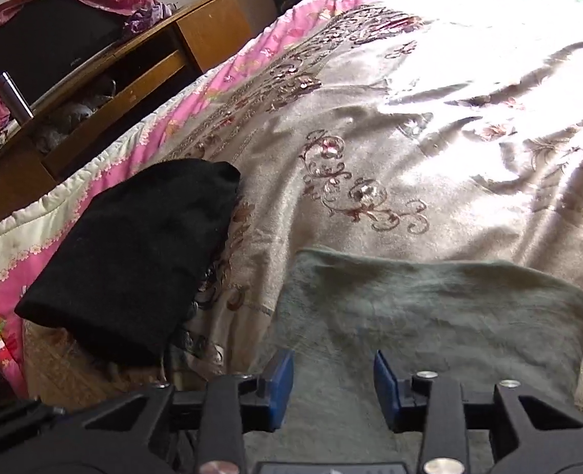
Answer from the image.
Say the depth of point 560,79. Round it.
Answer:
Approximately 15 inches
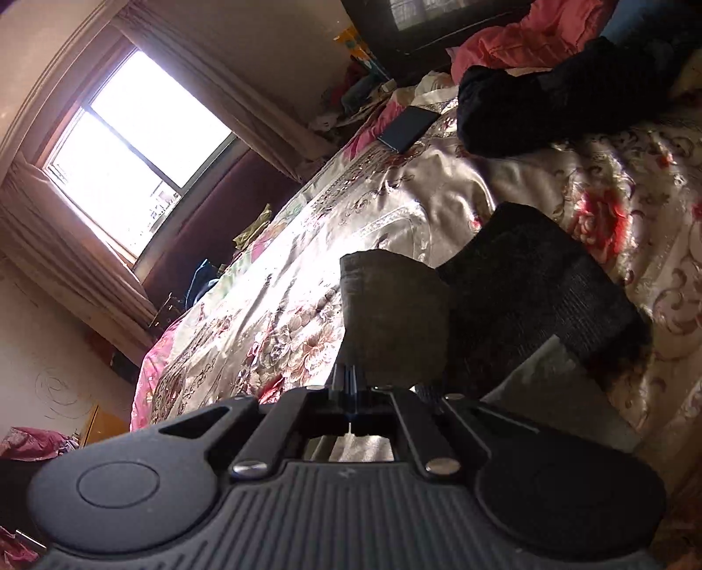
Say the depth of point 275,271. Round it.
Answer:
Approximately 35 inches
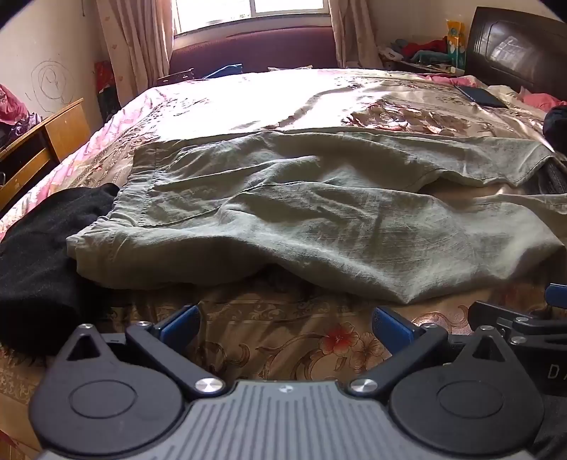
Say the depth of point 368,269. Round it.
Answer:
Approximately 8 inches
